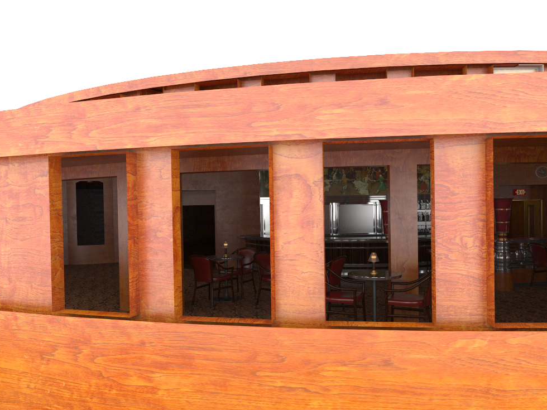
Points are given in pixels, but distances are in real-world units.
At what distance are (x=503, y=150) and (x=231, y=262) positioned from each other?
33.9 feet

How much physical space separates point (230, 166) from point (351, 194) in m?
9.60

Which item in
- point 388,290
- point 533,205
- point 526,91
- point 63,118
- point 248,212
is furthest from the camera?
point 533,205

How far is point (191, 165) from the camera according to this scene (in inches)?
275

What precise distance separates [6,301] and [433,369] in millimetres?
4095

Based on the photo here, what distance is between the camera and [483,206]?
3.87m

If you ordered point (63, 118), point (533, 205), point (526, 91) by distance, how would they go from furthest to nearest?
point (533, 205), point (63, 118), point (526, 91)

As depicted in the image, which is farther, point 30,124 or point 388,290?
point 388,290

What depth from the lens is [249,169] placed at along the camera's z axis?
671 centimetres

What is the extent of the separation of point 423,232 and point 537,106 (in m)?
12.8

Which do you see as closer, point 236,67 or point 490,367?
point 490,367

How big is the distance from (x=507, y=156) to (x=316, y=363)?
13.3 ft

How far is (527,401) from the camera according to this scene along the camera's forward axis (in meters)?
3.65

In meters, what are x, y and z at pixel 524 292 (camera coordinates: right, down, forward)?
(4.26, 1.49, 8.43)

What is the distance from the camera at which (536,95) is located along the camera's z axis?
364cm

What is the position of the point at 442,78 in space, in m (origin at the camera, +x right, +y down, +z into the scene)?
(1.25, -0.94, 3.68)

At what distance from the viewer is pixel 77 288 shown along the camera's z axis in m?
9.67

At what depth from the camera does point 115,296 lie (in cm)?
868

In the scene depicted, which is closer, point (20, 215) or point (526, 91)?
point (526, 91)

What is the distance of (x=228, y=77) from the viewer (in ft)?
22.6

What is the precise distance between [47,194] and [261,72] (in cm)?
331

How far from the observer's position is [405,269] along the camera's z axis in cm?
634

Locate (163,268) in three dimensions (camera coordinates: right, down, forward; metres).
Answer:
(-0.97, 0.56, 4.34)
